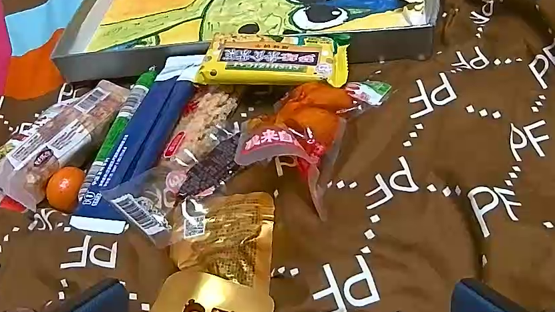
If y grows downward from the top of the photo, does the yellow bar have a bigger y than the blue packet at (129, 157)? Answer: no
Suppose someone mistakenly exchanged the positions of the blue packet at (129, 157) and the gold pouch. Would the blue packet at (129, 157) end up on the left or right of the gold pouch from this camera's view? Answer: right
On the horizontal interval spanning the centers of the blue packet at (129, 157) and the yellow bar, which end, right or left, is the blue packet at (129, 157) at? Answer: left
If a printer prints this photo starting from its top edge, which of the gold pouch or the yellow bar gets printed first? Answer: the yellow bar
